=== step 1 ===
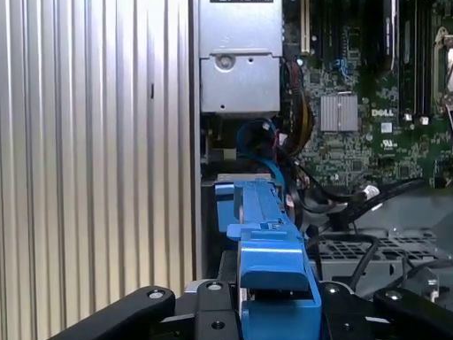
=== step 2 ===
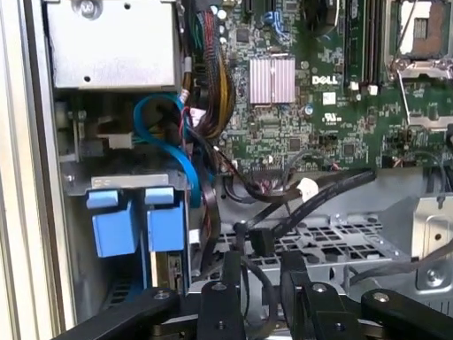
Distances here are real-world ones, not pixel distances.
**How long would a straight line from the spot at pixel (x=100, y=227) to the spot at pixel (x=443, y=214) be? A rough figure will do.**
27 centimetres

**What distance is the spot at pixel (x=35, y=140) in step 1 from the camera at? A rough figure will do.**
45 centimetres

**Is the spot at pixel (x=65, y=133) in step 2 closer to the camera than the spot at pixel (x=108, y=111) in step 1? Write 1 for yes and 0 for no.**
1

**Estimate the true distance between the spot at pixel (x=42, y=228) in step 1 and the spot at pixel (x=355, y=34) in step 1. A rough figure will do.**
46 centimetres

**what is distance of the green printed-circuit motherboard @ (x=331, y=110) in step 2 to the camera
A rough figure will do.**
35 centimetres

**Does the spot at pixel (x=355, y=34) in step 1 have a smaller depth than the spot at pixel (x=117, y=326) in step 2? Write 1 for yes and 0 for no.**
0

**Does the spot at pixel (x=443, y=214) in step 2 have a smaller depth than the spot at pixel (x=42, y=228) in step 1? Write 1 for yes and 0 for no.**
1

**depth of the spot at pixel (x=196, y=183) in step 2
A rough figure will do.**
25 centimetres

